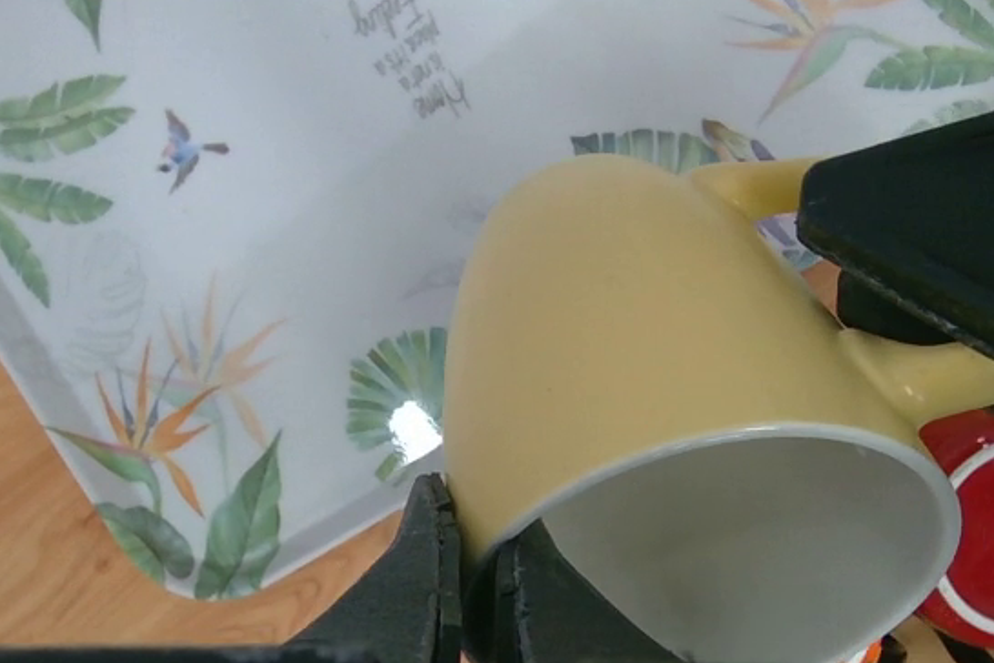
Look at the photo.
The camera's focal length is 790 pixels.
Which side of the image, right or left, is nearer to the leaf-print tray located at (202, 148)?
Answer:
left
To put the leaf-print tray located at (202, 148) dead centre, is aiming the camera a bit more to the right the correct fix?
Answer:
no
